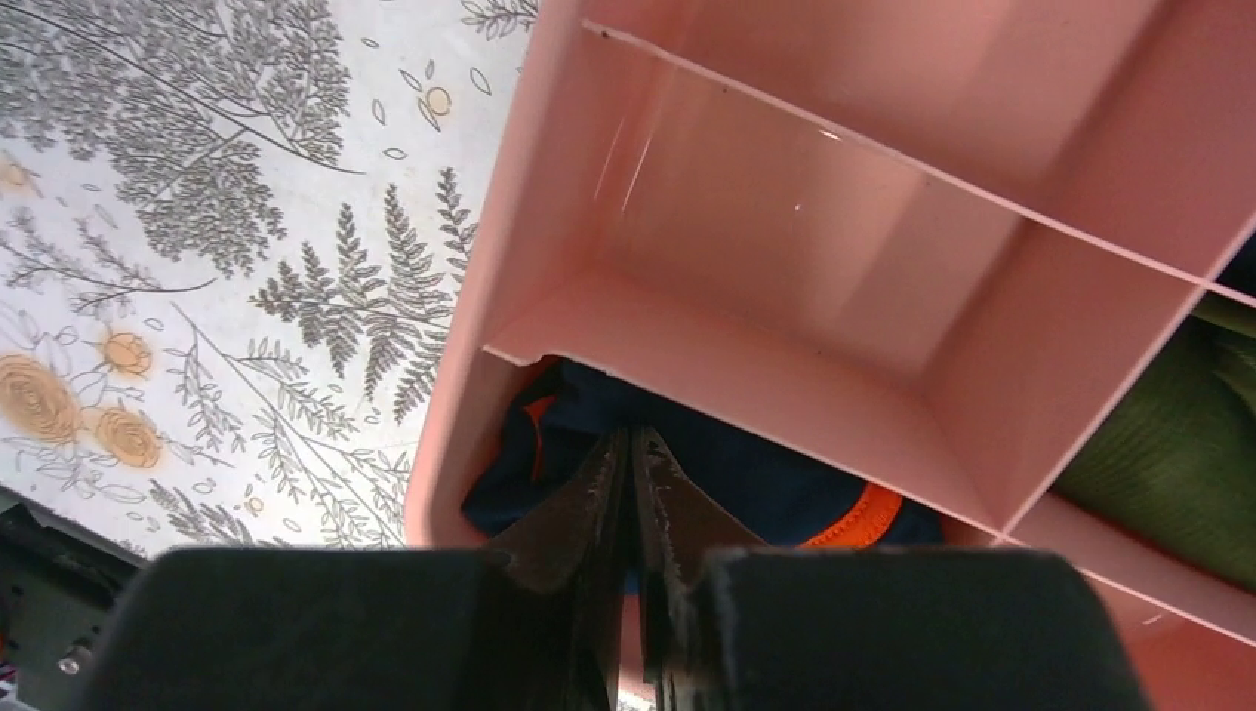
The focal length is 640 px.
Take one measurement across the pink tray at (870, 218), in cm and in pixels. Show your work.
True size ≈ 12.8 cm
Opposite edges: (446, 354), (1153, 354)
Size in pixels = 1153 − 446 = 707 px
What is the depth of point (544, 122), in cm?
10.0
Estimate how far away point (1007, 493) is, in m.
0.135
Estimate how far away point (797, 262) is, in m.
0.185
